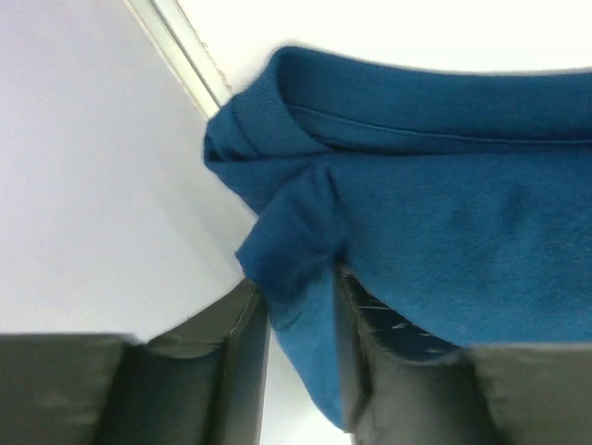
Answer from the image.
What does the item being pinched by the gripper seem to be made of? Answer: It seems to be made of soft woven or knitted fabric.
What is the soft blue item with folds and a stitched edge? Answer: It is a piece of blue cloth, probably a garment such as a t-shirt.
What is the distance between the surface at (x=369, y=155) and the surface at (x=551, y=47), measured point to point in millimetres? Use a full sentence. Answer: Measured in 3D, the distance from the surface at (x=369, y=155) to the surface at (x=551, y=47) is 51 millimeters.
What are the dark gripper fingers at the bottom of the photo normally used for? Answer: They are used for grasping and holding things.
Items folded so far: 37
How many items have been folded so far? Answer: 37 items
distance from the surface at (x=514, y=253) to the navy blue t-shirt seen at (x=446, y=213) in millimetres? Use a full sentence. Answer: The surface at (x=514, y=253) and the navy blue t-shirt seen at (x=446, y=213) are 24 millimeters apart.
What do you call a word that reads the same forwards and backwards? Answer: A palindrome
